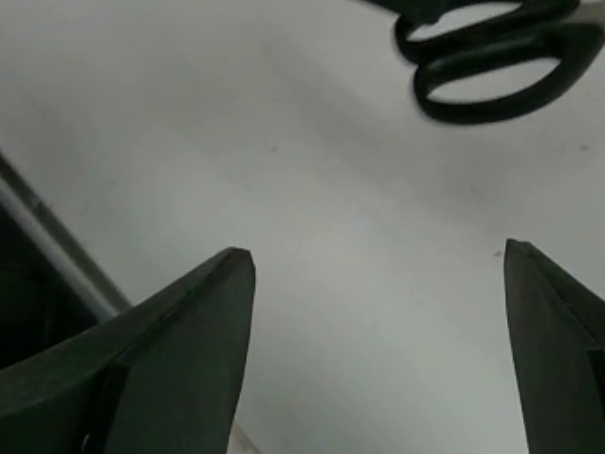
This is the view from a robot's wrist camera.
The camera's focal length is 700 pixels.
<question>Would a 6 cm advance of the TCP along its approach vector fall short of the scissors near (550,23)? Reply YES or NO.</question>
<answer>YES</answer>
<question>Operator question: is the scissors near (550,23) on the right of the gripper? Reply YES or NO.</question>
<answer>YES</answer>
